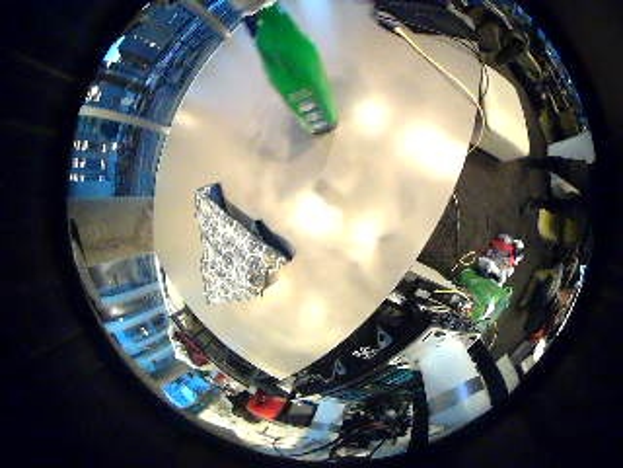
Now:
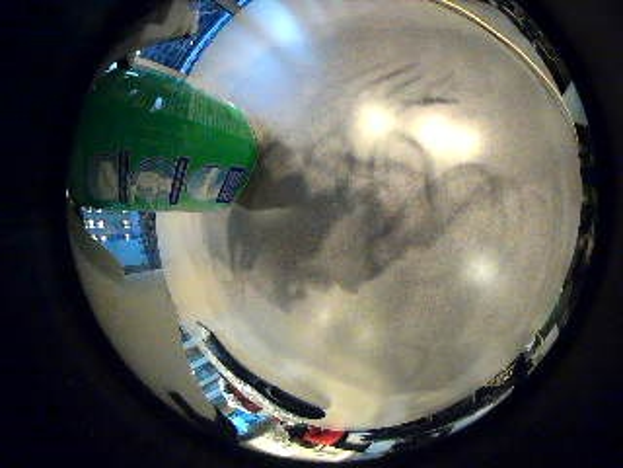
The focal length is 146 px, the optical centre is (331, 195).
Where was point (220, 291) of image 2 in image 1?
[269, 125]
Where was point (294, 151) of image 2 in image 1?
[331, 76]
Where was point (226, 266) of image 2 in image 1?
[284, 110]
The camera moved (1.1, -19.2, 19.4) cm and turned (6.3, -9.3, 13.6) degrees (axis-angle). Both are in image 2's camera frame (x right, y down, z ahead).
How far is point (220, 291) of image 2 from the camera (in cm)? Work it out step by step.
Match in image 1: (269, 125)
Lens distortion: too large to triangulate
Depth by eye: about 11.7 cm
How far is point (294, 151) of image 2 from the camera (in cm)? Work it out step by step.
Match in image 1: (331, 76)
Lens distortion: too large to triangulate
Depth by eye: about 8.9 cm
